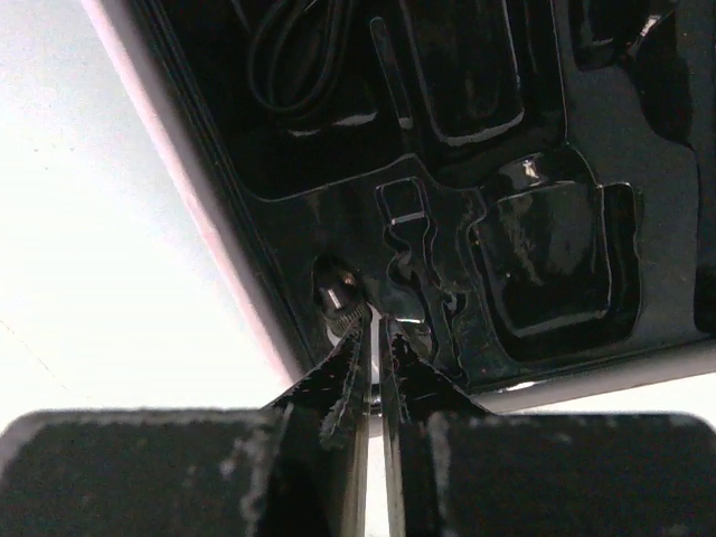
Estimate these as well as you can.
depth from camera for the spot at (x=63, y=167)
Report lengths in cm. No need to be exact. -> Approximately 21 cm
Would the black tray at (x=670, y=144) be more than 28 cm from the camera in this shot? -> No
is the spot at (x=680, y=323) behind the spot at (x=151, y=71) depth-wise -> Yes
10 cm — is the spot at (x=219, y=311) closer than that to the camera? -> No
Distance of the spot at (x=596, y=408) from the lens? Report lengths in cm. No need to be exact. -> Approximately 25 cm
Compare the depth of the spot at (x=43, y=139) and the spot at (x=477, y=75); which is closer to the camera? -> The spot at (x=477, y=75)
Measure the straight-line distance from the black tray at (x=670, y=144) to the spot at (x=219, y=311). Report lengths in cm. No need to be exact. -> Approximately 20 cm
